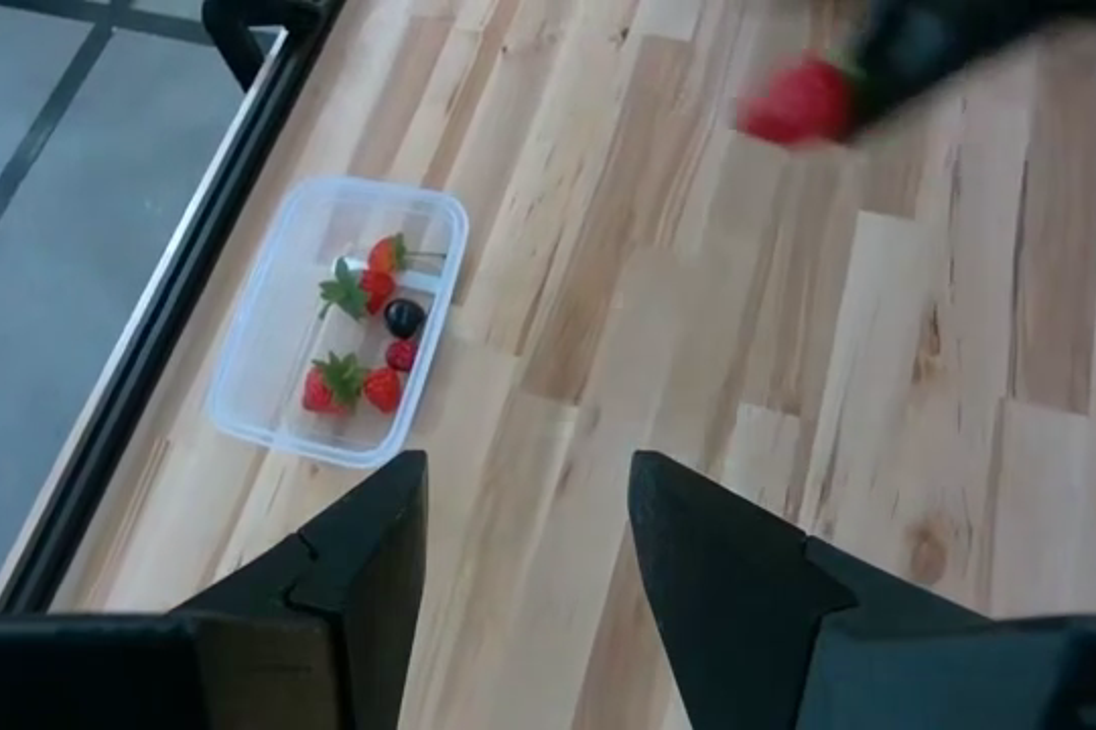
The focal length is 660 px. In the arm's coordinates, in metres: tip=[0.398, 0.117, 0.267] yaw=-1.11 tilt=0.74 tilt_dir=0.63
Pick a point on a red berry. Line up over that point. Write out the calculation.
Red berry: pixel (376, 282)
Spot straight below the gripper: (579, 588)
Offset right in the picture ≈ -0.122 m
Offset up in the picture ≈ 0.195 m
Picture right, in the arm's axes = (cos(yaw), sin(yaw)) = (cos(-1.11), sin(-1.11)) = (0.445, -0.896)
Picture up, in the arm's axes = (-sin(yaw), cos(yaw)) = (0.896, 0.445)
Move = offset right · picture right + offset up · picture up = -0.122 · (0.445, -0.896) + 0.195 · (0.896, 0.445) = (0.120, 0.196) m
Goal = tip + move = (0.398, 0.117) + (0.120, 0.196) = (0.518, 0.313) m
Distance to move = √(0.120² + 0.196²) = 0.230 m
Lined up to begin with (within 0.02 m)? 0.230 ≥ 0.02, so no
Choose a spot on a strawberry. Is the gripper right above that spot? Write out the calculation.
Strawberry: pixel (380, 382)
Spot straight below the gripper: (579, 588)
Offset right in the picture ≈ -0.115 m
Offset up in the picture ≈ 0.123 m
Picture right, in the arm's axes = (cos(yaw), sin(yaw)) = (cos(-1.11), sin(-1.11)) = (0.445, -0.896)
Picture up, in the arm's axes = (-sin(yaw), cos(yaw)) = (0.896, 0.445)
Move = offset right · picture right + offset up · picture up = -0.115 · (0.445, -0.896) + 0.123 · (0.896, 0.445) = (0.059, 0.158) m
Goal = tip + move = (0.398, 0.117) + (0.059, 0.158) = (0.457, 0.275) m
Distance to move = √(0.059² + 0.158²) = 0.169 m
Lined up (within 0.02 m)? 0.169 ≥ 0.02, so no
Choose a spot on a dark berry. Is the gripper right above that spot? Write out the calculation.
Dark berry: pixel (402, 315)
Spot straight below the gripper: (579, 588)
Offset right in the picture ≈ -0.103 m
Offset up in the picture ≈ 0.170 m
Picture right, in the arm's axes = (cos(yaw), sin(yaw)) = (cos(-1.11), sin(-1.11)) = (0.445, -0.896)
Picture up, in the arm's axes = (-sin(yaw), cos(yaw)) = (0.896, 0.445)
Move = offset right · picture right + offset up · picture up = -0.103 · (0.445, -0.896) + 0.170 · (0.896, 0.445) = (0.106, 0.168) m
Goal = tip + move = (0.398, 0.117) + (0.106, 0.168) = (0.504, 0.285) m
Distance to move = √(0.106² + 0.168²) = 0.199 m
Lined up (within 0.02 m)? 0.199 ≥ 0.02, so no
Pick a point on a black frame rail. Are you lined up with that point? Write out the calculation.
Black frame rail: pixel (122, 388)
Spot straight below the gripper: (579, 588)
Offset right in the picture ≈ -0.289 m
Offset up in the picture ≈ 0.127 m
Picture right, in the arm's axes = (cos(yaw), sin(yaw)) = (cos(-1.11), sin(-1.11)) = (0.445, -0.896)
Picture up, in the arm's axes = (-sin(yaw), cos(yaw)) = (0.896, 0.445)
Move = offset right · picture right + offset up · picture up = -0.289 · (0.445, -0.896) + 0.127 · (0.896, 0.445) = (-0.015, 0.315) m
Goal = tip + move = (0.398, 0.117) + (-0.015, 0.315) = (0.383, 0.432) m
Distance to move = √((-0.015)² + 0.315²) = 0.315 m
Lined up (within 0.02 m)? 0.315 ≥ 0.02, so no
